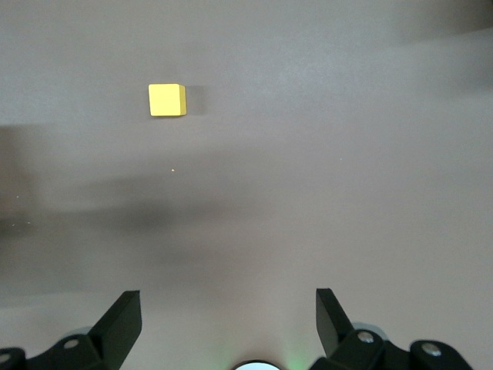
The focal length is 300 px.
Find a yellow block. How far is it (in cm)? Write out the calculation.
Pixel: (166, 96)
Endpoints: (150, 100), (185, 99)
Span in pixels = sqrt((185 - 150)^2 + (100 - 99)^2) = 35 px
True span ≈ 5.6 cm
Distance = focal length * true span / span in pixels = 300 * 5.6 / 35 = 48.0 cm
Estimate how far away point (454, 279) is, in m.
0.61
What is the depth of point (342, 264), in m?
0.60
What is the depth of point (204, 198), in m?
0.57
